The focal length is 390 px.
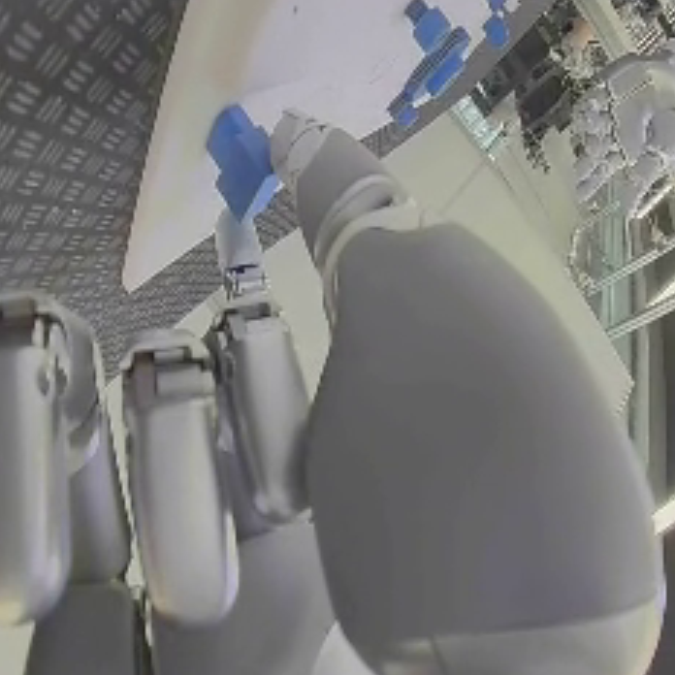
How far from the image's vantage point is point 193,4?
71 mm

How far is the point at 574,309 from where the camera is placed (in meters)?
1.282

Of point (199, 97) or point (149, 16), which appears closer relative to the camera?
point (149, 16)

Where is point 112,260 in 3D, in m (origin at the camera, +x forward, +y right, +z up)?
(0.140, -0.089, 0.023)

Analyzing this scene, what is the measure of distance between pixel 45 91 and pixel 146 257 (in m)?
0.107

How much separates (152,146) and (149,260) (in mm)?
73

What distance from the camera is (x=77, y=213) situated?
0.099 meters

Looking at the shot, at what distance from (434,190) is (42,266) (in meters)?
1.437

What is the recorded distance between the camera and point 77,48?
0.058m

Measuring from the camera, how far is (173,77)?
85 mm

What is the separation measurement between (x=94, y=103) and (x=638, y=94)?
1.477 feet

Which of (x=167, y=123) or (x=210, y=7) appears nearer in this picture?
(x=210, y=7)

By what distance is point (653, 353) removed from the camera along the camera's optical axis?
2.513 m

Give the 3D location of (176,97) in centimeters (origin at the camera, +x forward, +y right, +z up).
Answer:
(8.9, -4.2, 4.8)

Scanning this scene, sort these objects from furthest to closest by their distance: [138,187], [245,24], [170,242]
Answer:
[170,242] > [138,187] > [245,24]

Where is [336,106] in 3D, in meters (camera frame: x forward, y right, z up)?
(0.200, -0.001, 0.100)

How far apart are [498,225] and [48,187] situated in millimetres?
1468

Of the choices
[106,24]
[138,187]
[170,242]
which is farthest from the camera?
[170,242]

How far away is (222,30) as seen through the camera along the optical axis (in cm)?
7.7

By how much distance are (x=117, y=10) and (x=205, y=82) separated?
0.108ft

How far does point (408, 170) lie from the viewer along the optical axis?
136.9 centimetres

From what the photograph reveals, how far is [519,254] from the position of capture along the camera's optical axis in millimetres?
1325

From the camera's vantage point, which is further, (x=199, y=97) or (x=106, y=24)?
(x=199, y=97)
